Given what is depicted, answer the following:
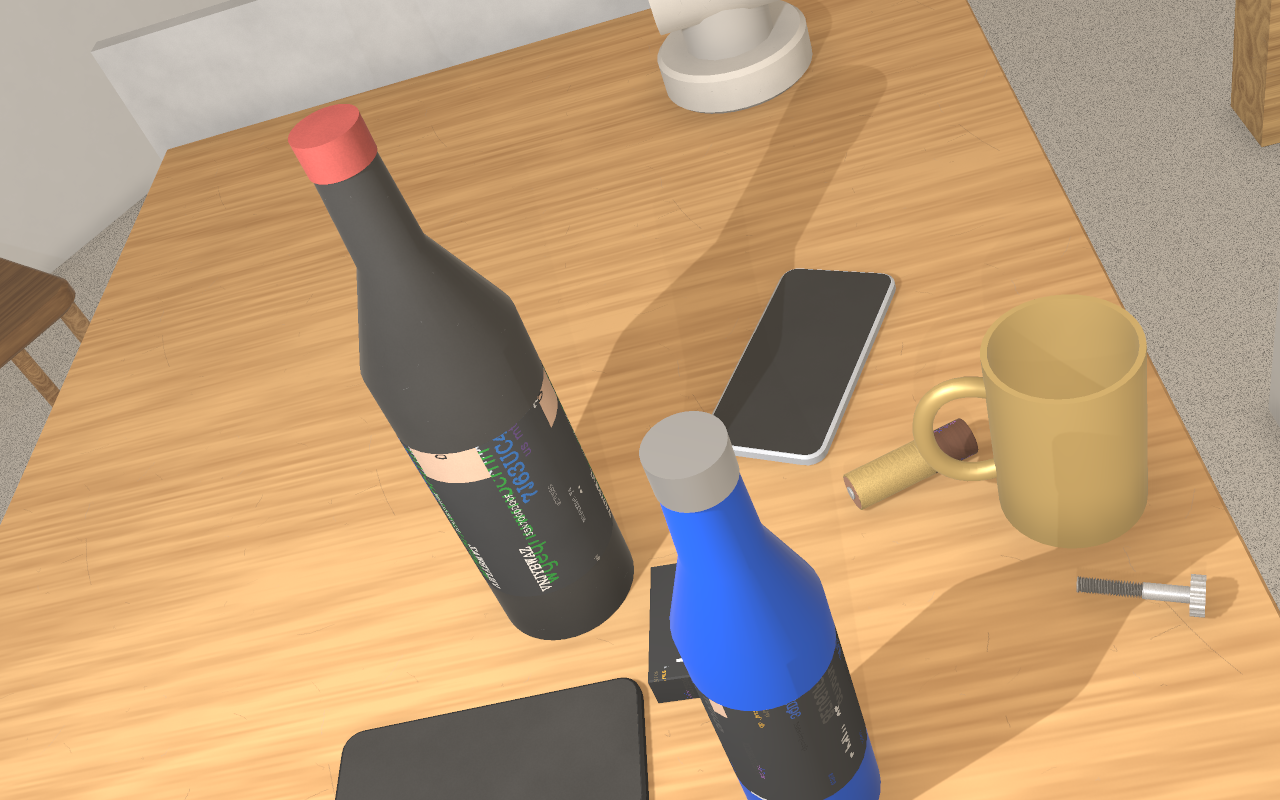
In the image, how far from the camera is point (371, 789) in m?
0.61

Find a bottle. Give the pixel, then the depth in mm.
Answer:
(755, 627), 436 mm

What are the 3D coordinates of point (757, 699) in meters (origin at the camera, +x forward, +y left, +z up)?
(0.455, -0.043, -0.110)

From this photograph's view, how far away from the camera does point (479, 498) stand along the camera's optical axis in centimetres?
57.8

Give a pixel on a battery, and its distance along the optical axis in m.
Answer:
[906,465], 0.649 m

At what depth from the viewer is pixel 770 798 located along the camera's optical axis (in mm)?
511

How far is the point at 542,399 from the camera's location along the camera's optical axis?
0.57m

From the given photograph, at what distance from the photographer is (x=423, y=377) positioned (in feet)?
1.74

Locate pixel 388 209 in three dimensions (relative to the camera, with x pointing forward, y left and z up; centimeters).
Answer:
(49.9, 10.2, 7.7)

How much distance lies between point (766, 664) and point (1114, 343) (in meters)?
0.26

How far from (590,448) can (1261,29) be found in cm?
151.1

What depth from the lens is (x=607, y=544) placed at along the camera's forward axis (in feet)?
2.10

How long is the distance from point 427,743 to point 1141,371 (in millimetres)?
386

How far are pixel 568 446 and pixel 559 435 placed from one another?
0.44 inches

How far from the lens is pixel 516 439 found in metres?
0.56

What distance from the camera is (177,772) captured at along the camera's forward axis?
66.8cm

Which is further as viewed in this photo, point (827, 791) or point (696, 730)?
point (696, 730)

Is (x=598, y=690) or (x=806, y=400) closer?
(x=598, y=690)

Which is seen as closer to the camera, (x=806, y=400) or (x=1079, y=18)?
(x=806, y=400)
